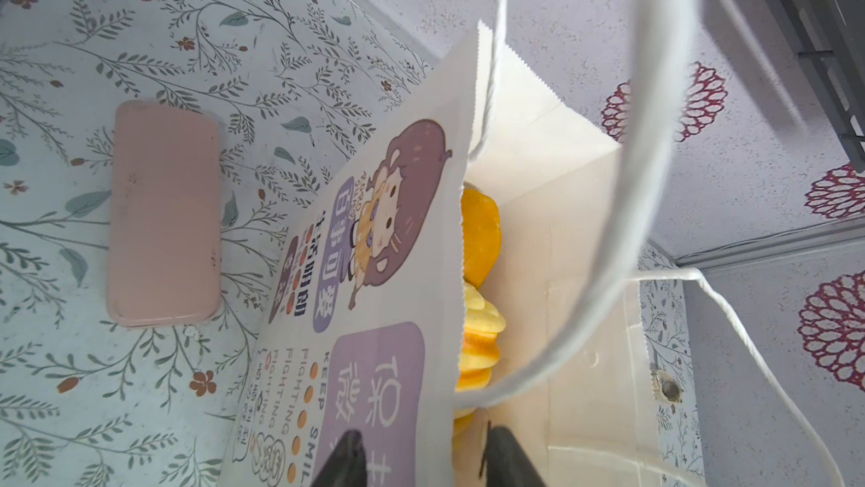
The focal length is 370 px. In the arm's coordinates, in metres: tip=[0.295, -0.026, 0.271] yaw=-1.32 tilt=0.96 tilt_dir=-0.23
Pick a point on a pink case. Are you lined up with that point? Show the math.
Pink case: at (164, 254)
Going straight down, the gripper lands at: (427, 451)
Error right in the image ≈ -0.076 m
Error up in the image ≈ 0.100 m
Image right, in the arm's axes = (cos(yaw), sin(yaw)) = (cos(-1.32), sin(-1.32)) = (0.248, -0.969)
Image up, in the arm's axes = (-sin(yaw), cos(yaw)) = (0.969, 0.248)
Move = error right * image right + error up * image up = -0.076 * (0.248, -0.969) + 0.100 * (0.969, 0.248) = (0.078, 0.098) m
New position = tip + move = (0.295, -0.026) + (0.078, 0.098) = (0.373, 0.072) m
Distance to move = sqrt(0.078^2 + 0.098^2) = 0.125 m
Lined up (within 0.02 m)? 0.125 >= 0.02, so no
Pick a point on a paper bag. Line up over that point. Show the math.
Paper bag: at (354, 364)
Going straight down, the gripper lands at: (427, 451)
Error right in the image ≈ 0.002 m
Error up in the image ≈ 0.022 m
Image right, in the arm's axes = (cos(yaw), sin(yaw)) = (cos(-1.32), sin(-1.32)) = (0.248, -0.969)
Image up, in the arm's axes = (-sin(yaw), cos(yaw)) = (0.969, 0.248)
Move = error right * image right + error up * image up = 0.002 * (0.248, -0.969) + 0.022 * (0.969, 0.248) = (0.022, 0.004) m
New position = tip + move = (0.295, -0.026) + (0.022, 0.004) = (0.317, -0.022) m
Distance to move = sqrt(0.022^2 + 0.004^2) = 0.022 m
Lined up before the move (within 0.02 m)? 0.022 >= 0.02, so no
